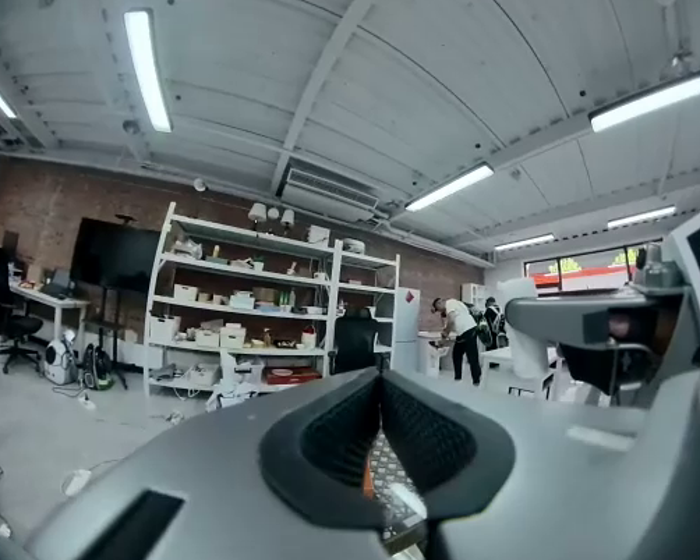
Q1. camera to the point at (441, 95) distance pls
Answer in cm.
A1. ~123.2cm

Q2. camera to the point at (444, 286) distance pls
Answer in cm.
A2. ~428.7cm

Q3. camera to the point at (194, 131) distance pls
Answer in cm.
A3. ~177.9cm

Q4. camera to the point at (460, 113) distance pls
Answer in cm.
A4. ~136.0cm

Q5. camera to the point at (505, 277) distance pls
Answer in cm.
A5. ~464.2cm

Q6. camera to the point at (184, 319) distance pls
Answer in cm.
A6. ~222.9cm

